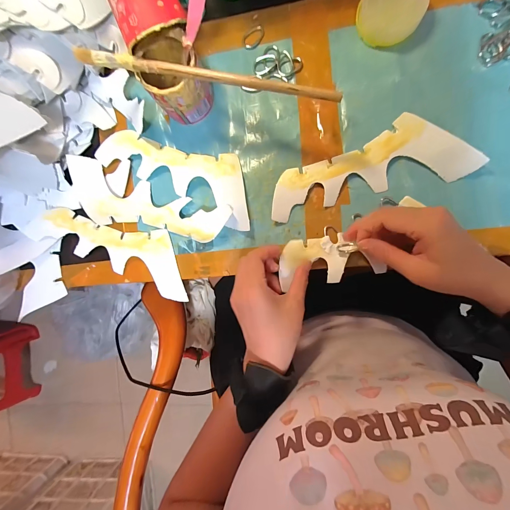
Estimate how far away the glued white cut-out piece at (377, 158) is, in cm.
29.4
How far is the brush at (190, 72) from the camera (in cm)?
24.2
